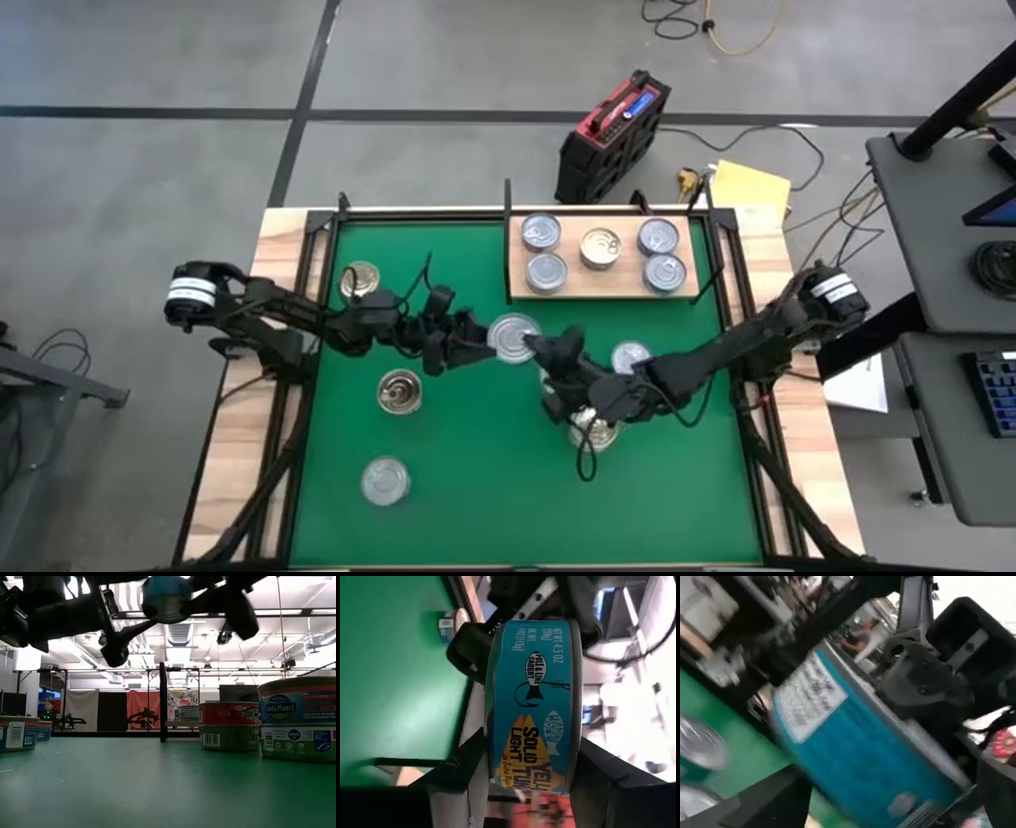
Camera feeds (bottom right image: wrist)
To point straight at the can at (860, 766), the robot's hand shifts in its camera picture up.
